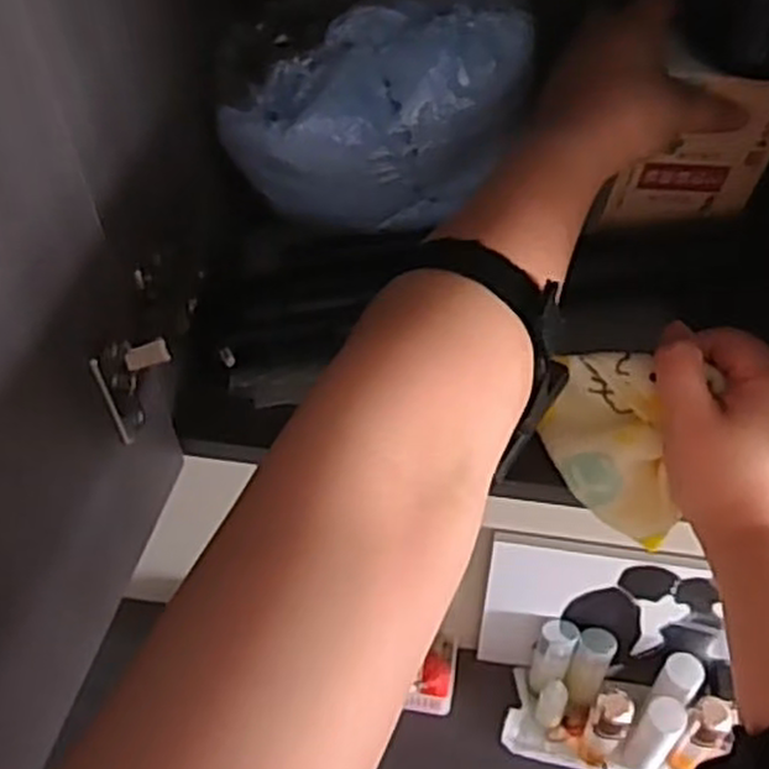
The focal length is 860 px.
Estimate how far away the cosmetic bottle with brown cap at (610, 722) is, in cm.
105.1
